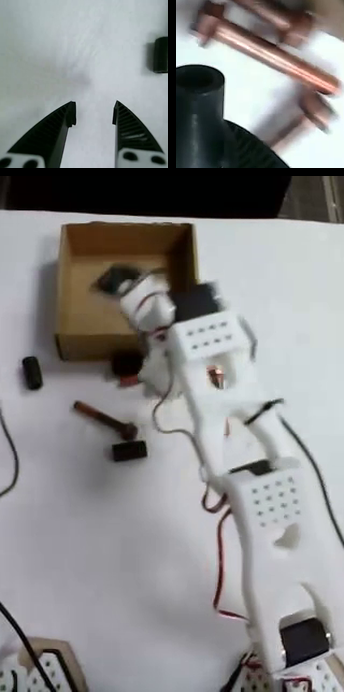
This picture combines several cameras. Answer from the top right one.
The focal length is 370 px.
distance from camera to the upright black sleeve located at 194,122?

Around 115 millimeters

How far does the camera sit from point 334,117?

Around 190 millimeters

Would you say point 284,2 is behind point 324,155, depth-wise, from the camera's view? Return a boolean.

False

